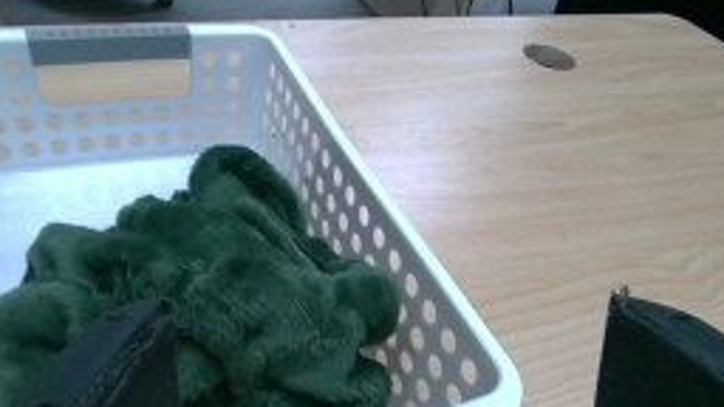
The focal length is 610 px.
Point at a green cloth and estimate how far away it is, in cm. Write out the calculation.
Location: (281, 306)
Endpoints: (20, 285), (394, 324)
Apparent size = √((394 - 20)² + (324 - 285)²) = 376 px
Physical size ≈ 12.4 cm
Depth = focal length × physical size / apparent size = 610 × 12.4 / 376 = 20.1 cm
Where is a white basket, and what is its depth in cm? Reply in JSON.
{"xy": [24, 162], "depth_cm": 32.9}
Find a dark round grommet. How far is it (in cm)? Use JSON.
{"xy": [544, 55], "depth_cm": 55.6}
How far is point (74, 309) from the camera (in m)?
0.185
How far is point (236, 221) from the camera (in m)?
0.214
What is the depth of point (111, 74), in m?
0.323
